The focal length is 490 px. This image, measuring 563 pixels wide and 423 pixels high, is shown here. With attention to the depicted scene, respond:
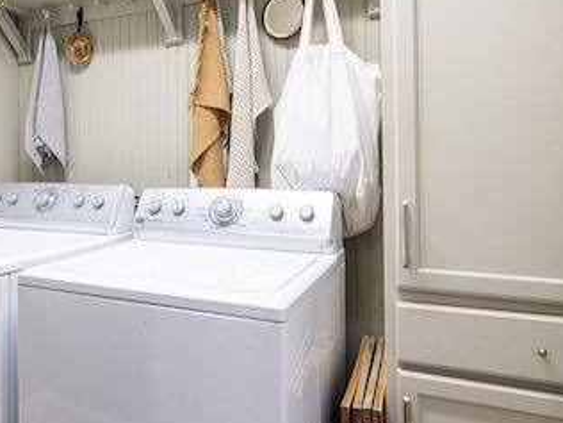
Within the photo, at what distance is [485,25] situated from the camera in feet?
3.97

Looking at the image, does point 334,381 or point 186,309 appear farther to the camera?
point 334,381

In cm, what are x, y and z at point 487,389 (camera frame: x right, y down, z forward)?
(46, 40, 131)

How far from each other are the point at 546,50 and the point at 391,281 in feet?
2.08

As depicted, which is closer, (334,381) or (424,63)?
(424,63)

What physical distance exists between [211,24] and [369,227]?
961 mm

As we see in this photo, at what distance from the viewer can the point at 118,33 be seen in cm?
204

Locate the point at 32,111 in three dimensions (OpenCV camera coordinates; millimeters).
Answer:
(-1122, -446, 2026)

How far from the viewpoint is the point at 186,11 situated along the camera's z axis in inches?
76.7

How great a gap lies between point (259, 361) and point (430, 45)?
0.84m

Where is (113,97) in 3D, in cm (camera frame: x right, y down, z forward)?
(-76, -51, 208)

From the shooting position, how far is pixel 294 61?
165 cm

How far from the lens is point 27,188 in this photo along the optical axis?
1947mm

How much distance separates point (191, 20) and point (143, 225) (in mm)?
888

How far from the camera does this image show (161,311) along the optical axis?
1059mm

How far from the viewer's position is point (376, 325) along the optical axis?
184cm

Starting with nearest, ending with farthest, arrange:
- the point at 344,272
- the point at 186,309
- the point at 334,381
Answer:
1. the point at 186,309
2. the point at 334,381
3. the point at 344,272

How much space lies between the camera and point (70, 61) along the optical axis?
2107 millimetres

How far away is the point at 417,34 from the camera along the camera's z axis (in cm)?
125

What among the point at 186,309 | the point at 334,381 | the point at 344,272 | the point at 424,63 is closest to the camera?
the point at 186,309

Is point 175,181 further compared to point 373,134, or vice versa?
point 175,181

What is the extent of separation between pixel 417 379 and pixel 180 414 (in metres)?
0.61

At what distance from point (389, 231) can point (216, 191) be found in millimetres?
595
